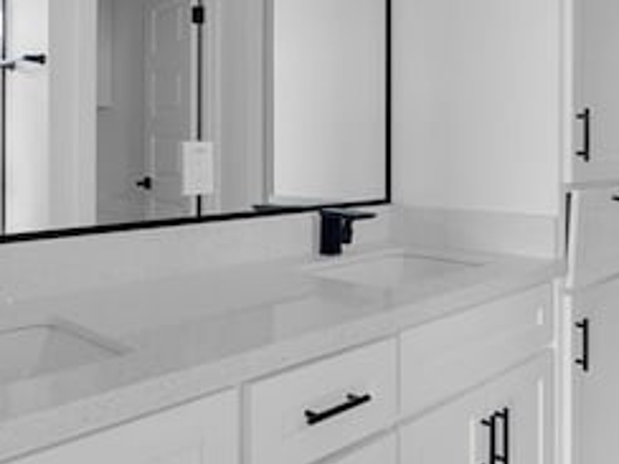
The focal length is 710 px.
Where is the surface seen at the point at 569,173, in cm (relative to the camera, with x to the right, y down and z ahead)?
(69, -16, 183)

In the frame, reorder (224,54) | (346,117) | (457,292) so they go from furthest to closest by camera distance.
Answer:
(346,117) → (224,54) → (457,292)

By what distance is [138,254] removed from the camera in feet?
5.27

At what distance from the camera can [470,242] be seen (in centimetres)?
202

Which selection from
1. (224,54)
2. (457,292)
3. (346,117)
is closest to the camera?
(457,292)

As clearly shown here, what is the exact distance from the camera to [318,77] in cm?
201

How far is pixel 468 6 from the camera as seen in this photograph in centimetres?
196

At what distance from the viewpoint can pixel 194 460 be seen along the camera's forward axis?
1.04 metres

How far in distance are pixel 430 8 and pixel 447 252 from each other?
0.73 metres

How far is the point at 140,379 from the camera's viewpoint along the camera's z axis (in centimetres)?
96

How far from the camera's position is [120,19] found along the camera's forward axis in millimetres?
1534

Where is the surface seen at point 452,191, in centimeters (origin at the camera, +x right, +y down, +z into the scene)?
(43, -12, 205)

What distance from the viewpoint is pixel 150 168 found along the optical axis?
1634 mm

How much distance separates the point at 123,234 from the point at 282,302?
41 centimetres

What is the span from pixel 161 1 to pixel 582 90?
1113 millimetres

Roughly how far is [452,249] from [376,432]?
82cm

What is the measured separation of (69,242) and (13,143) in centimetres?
23

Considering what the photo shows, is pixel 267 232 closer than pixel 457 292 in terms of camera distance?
No

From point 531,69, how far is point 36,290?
131cm

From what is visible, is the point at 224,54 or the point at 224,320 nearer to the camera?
the point at 224,320

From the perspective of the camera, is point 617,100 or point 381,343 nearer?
point 381,343

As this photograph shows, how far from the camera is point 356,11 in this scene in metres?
2.09

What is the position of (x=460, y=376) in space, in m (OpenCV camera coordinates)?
(0.33, 0.30, 1.54)
